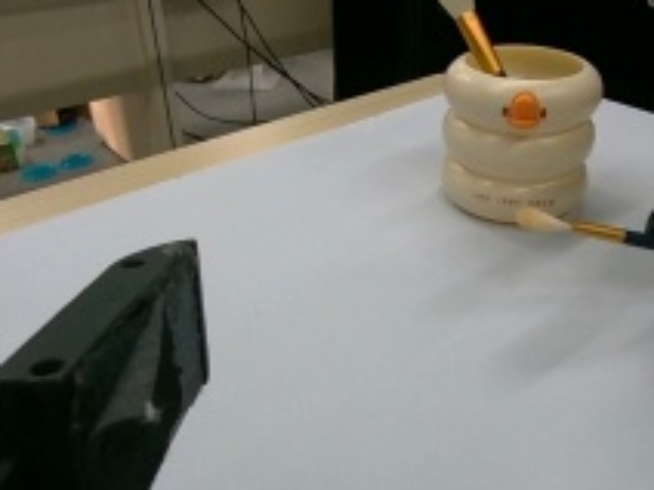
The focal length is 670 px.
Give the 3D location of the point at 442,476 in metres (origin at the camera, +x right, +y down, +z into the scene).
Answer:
(0.048, 0.095, 0.272)

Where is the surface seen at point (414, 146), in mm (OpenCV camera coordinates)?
(76, -84, 562)

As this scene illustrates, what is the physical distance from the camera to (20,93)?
1490mm

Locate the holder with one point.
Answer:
(522, 137)

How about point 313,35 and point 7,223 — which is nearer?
point 7,223

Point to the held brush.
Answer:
[590, 229]

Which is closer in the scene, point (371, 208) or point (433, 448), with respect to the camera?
point (433, 448)

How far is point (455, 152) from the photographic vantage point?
0.435 meters

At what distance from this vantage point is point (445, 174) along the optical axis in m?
0.457

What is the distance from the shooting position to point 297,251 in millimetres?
427

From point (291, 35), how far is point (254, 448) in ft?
4.873

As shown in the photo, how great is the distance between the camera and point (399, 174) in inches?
20.32

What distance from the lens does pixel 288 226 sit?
455 mm

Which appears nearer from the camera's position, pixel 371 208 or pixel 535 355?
pixel 535 355

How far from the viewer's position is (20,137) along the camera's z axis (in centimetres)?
208.6

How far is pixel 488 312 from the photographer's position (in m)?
0.362

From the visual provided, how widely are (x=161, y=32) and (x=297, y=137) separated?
3.353 feet

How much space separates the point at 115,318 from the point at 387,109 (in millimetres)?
619

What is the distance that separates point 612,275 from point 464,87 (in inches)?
5.76
